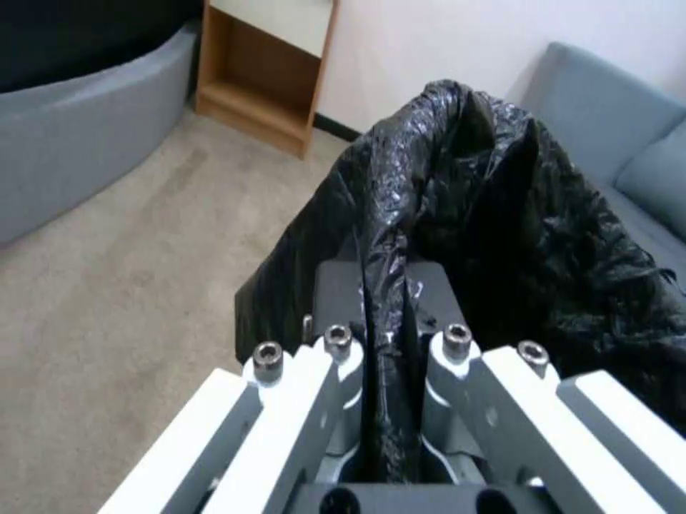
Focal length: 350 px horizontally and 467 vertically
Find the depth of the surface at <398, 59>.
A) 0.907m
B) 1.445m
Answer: B
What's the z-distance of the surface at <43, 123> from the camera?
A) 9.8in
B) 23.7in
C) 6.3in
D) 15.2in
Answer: B
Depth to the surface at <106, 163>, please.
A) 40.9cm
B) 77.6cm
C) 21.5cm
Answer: B
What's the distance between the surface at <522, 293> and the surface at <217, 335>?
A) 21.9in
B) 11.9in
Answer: A
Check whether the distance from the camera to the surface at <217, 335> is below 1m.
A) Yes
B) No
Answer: A
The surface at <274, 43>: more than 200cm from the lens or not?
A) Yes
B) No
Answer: B
